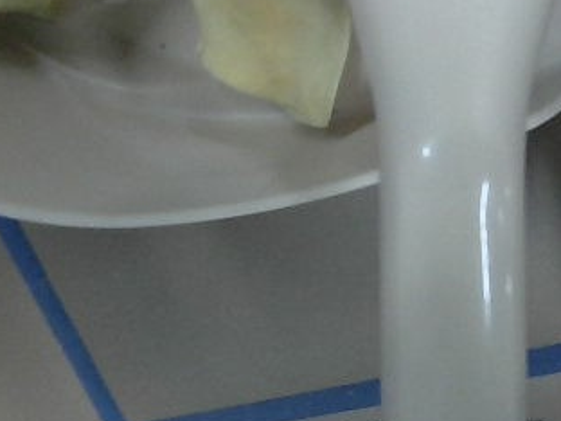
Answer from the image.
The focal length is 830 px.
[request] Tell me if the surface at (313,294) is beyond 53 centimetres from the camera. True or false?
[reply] false
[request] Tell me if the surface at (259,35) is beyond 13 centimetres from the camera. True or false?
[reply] true
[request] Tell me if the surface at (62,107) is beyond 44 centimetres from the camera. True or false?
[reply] false
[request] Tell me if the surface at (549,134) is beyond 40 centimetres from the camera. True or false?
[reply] false
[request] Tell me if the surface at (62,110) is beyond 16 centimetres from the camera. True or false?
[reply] true
